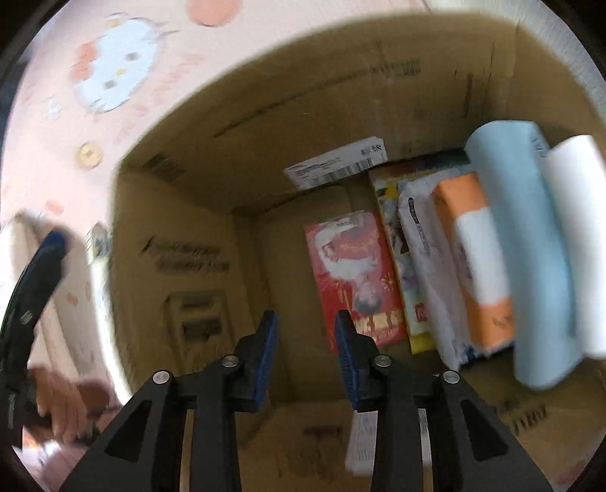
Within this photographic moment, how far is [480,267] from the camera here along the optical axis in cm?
11.0

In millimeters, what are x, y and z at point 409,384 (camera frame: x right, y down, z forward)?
(36, 44, 63)

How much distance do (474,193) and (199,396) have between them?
18.0 cm

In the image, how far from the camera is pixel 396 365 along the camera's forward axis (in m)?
0.07

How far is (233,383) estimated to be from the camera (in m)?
0.07

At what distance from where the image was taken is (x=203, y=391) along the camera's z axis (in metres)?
0.06

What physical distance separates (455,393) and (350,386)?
3.8 centimetres

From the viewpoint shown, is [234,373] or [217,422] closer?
[217,422]

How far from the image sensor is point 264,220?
9.38 inches

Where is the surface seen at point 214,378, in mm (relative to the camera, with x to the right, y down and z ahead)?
(-30, 42, 67)

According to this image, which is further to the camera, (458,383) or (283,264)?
(283,264)

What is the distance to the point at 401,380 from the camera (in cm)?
6.5

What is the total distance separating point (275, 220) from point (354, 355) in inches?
6.90

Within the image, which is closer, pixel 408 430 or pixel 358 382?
pixel 408 430

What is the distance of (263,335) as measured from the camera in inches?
3.76

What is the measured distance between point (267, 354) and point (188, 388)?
0.04 meters

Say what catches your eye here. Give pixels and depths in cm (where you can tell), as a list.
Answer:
- red booklet (352, 276)
- open cardboard box (242, 125)
- orange tissue pack (473, 257): 11.3 cm
- white packet (428, 273)
- light-blue roll (530, 242)
- white roll (579, 235)

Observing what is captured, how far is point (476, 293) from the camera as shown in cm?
11.1
